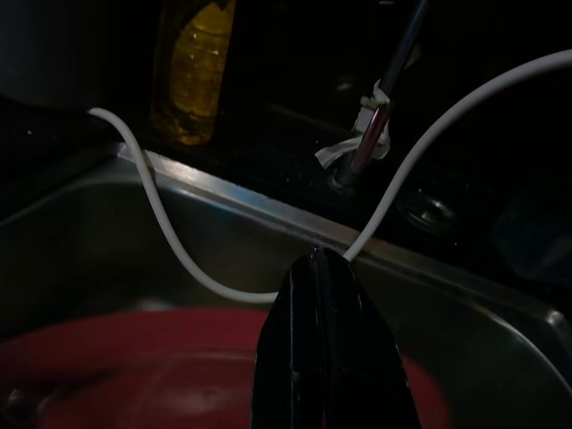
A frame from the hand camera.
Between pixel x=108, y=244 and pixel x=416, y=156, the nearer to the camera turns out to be pixel x=416, y=156.
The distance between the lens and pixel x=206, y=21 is 374 millimeters.
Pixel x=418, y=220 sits 413 millimeters from the camera.
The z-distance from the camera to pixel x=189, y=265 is 387 millimeters.
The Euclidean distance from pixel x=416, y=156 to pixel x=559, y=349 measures 233 millimeters.
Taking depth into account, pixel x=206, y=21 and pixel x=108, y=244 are 260 millimeters apart.
